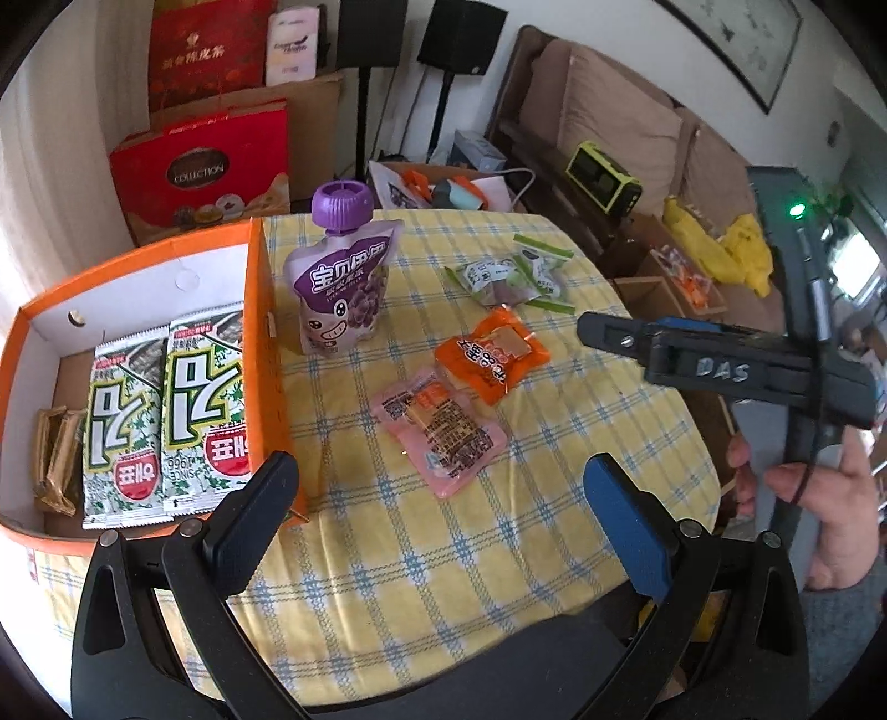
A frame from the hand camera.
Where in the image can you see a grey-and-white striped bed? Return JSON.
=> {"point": null}
At which pixel can you see the pink packet, and how far away, in cm? Return JSON.
=> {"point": [441, 430], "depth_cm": 21.1}
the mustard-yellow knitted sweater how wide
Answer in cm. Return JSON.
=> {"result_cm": null}
Give a pixel on an orange packet, and its distance along the optical axis in cm. Return JSON.
=> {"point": [491, 358], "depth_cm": 24.5}
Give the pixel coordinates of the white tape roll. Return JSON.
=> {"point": null}
The purple-capped pouch is how far from the camera, in cm? Return JSON.
=> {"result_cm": 19.8}
Point to the orange box. Return JSON.
=> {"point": [261, 344]}
